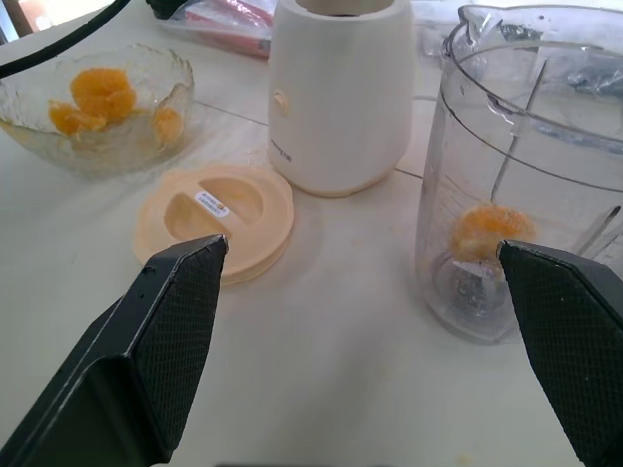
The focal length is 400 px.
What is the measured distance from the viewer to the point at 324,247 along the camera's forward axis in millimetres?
323

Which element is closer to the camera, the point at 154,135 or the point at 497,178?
the point at 497,178

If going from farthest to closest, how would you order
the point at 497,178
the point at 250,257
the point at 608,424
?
the point at 250,257 > the point at 497,178 > the point at 608,424

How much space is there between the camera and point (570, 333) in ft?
0.24

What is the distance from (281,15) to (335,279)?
0.20 meters

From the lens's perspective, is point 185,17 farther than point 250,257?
Yes

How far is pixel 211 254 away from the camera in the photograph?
91 millimetres

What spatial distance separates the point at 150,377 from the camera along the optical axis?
0.199ft

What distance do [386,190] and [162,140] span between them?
223 millimetres

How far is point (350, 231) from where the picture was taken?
1.096 feet

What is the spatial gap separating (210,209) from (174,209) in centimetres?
3.3

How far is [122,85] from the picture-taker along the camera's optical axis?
0.43 metres

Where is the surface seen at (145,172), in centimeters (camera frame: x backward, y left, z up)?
(-38.8, 16.5, 6.1)

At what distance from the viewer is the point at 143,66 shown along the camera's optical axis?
0.44 m

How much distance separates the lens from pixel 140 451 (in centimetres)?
6.4

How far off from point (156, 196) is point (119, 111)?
170 mm

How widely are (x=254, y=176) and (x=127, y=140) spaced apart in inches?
4.77

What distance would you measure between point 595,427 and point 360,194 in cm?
30.7

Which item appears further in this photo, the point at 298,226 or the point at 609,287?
the point at 298,226

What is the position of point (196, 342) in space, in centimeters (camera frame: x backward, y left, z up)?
(-7.9, 2.3, -2.2)

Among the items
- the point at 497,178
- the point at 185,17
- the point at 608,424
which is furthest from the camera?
the point at 185,17

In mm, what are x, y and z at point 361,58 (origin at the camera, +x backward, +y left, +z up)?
(-285, -36, 127)

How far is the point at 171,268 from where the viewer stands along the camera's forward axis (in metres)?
0.07
